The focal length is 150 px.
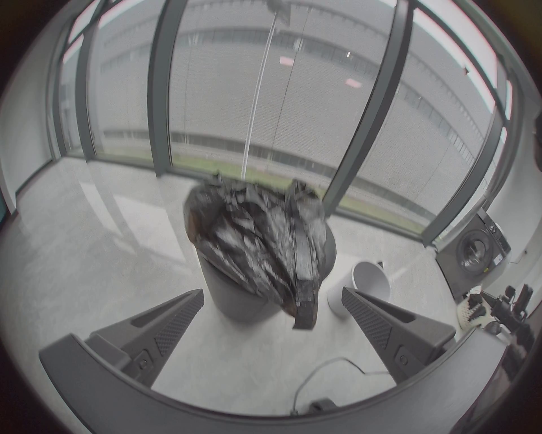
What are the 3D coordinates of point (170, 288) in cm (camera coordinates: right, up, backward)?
(-43.1, -30.4, -51.3)

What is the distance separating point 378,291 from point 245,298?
25.09 inches

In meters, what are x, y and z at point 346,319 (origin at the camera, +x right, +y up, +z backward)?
(0.367, -0.500, -0.578)

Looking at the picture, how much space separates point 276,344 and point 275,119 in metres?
1.176

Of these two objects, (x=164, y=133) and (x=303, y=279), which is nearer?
(x=303, y=279)

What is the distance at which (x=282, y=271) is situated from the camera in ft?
0.691

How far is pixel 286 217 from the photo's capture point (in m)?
0.290

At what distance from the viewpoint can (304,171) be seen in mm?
1039

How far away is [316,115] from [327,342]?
121.4 cm

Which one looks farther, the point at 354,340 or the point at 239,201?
the point at 354,340

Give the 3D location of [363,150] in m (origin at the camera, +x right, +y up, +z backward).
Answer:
(0.569, 0.415, -0.765)

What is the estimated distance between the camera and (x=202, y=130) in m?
0.888

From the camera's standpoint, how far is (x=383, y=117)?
0.611 meters

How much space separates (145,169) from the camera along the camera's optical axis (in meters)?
1.041

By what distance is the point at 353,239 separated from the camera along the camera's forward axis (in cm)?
101.2

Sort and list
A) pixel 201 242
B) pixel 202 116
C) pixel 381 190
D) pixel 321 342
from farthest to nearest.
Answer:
pixel 381 190 → pixel 202 116 → pixel 321 342 → pixel 201 242

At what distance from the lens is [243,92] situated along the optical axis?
2.369 ft

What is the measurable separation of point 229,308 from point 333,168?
3.454ft

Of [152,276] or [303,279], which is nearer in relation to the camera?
[303,279]

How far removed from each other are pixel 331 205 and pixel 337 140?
0.472 metres

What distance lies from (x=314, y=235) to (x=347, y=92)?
95.0 centimetres

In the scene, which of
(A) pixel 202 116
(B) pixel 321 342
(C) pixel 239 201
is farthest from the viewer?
(A) pixel 202 116

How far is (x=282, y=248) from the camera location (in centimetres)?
22.8
